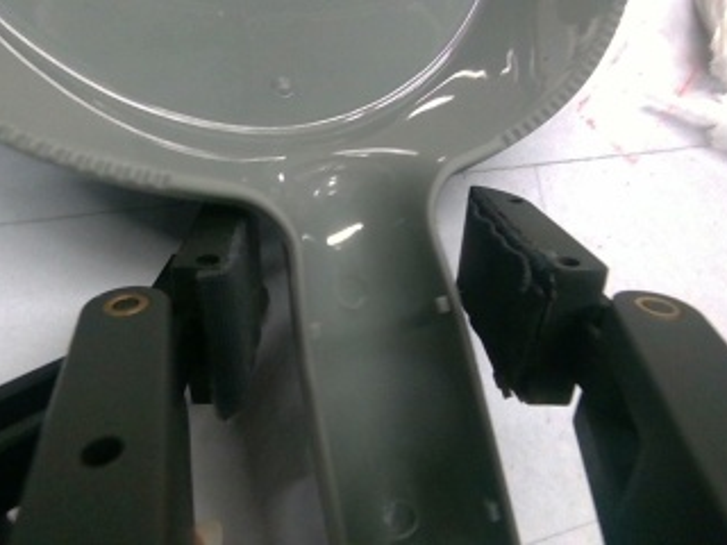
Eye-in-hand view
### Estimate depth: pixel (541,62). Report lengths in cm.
10.8 cm.

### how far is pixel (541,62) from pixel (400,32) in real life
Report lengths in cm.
3.2 cm.

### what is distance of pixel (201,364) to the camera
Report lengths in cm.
7.3 cm.

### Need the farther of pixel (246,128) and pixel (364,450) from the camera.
Pixel (246,128).

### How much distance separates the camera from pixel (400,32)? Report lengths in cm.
11.6 cm.

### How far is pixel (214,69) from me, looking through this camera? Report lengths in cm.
10.4 cm.

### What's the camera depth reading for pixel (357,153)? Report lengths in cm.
10.3 cm.

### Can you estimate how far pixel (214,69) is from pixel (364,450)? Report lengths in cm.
8.4 cm.

